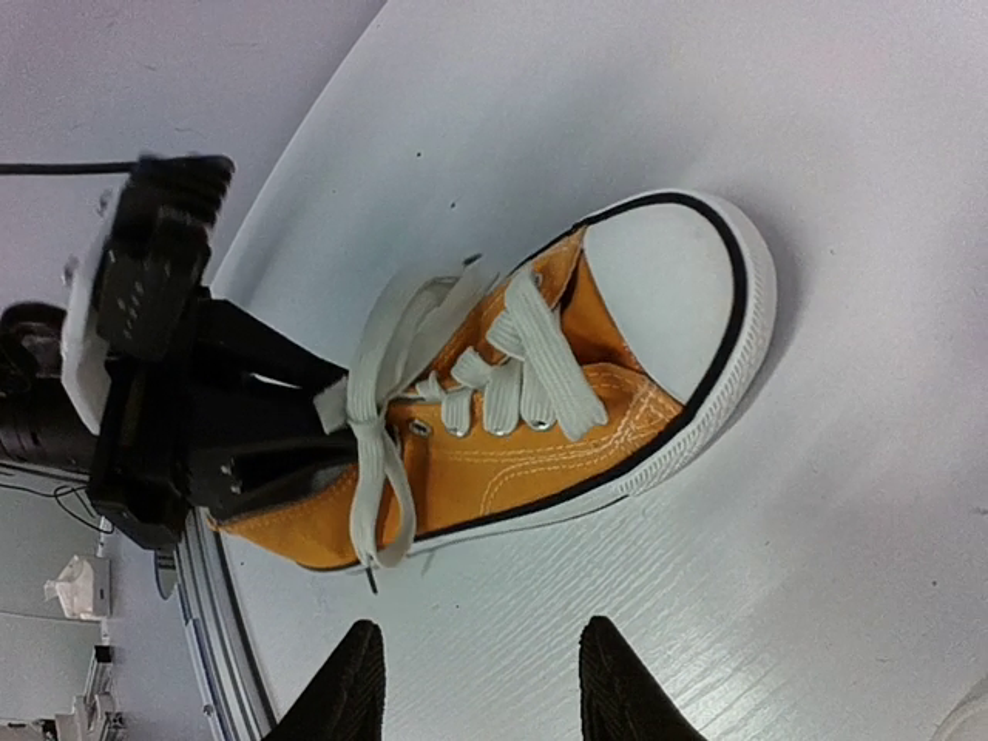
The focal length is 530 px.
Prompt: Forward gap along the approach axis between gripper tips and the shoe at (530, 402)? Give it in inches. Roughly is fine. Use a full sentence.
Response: Looking down the gripper's axis, the fingertips are behind the shoe at (530, 402) by 4 in.

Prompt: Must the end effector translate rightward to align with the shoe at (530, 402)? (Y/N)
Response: Y

